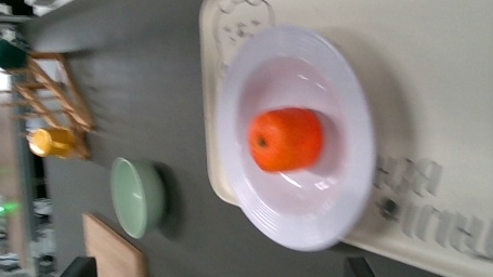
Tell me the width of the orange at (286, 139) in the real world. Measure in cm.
About 7.5 centimetres

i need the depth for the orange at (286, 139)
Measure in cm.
About 38.9 centimetres

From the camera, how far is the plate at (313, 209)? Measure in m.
About 0.413 metres

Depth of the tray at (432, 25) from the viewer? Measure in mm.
About 319 millimetres

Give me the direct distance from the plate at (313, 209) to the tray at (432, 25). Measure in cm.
About 20.0 centimetres

